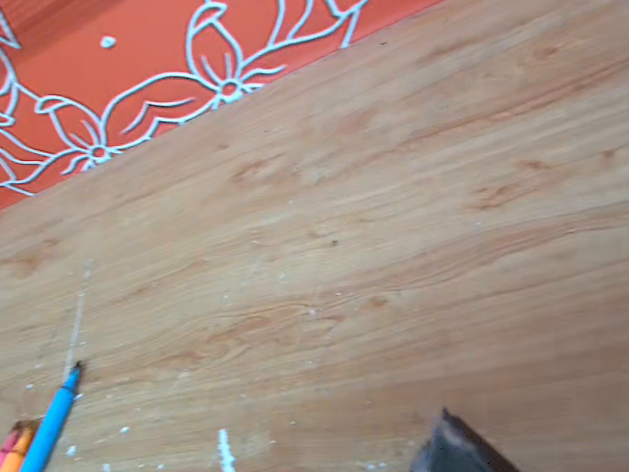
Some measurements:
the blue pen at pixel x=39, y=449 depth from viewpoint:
35.3 centimetres.
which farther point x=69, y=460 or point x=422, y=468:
Point x=69, y=460.
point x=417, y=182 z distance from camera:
39.5 centimetres.
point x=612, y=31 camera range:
42.0 centimetres.
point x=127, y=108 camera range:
63.0 centimetres.
